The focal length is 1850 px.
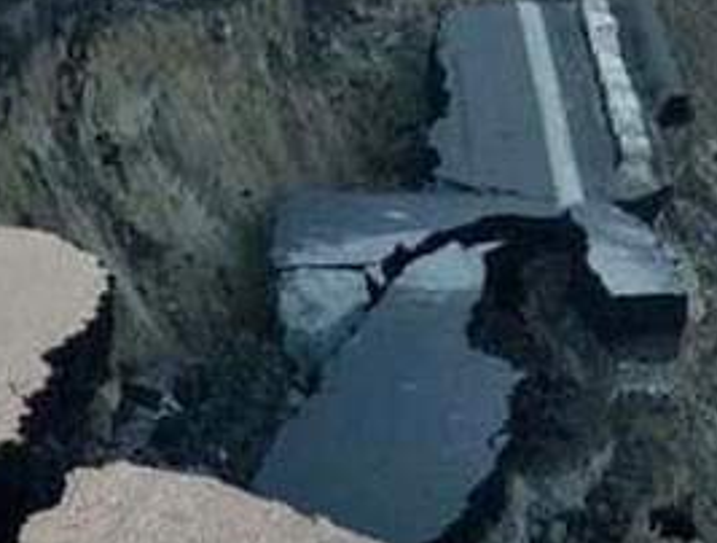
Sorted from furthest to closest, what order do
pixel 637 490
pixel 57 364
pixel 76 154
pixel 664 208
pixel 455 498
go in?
1. pixel 664 208
2. pixel 76 154
3. pixel 637 490
4. pixel 455 498
5. pixel 57 364

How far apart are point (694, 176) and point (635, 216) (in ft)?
13.1

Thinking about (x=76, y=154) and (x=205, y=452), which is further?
(x=76, y=154)

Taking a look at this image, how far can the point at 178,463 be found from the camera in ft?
20.5

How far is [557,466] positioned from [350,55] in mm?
4815

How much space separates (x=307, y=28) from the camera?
10.6 meters

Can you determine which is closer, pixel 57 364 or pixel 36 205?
pixel 57 364

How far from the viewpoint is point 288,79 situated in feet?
32.5

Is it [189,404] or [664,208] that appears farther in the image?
[664,208]

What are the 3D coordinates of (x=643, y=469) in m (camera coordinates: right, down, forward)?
(1.06, 0.73, 6.99)

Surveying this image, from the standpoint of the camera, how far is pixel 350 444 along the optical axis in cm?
617

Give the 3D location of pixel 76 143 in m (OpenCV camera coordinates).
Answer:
(-1.24, -0.56, 8.10)

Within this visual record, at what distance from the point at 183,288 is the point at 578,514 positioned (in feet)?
7.22

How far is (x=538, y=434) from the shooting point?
644cm

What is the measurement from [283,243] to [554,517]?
2247 mm

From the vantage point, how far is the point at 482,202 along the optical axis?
850 cm

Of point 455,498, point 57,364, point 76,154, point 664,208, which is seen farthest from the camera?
point 664,208

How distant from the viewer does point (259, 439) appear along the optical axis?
653cm

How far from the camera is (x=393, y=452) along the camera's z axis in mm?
6067

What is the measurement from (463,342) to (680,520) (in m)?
1.05

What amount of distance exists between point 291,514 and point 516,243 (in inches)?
172

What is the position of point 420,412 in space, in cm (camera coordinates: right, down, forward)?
(21, 48, 638)

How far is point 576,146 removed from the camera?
9449mm
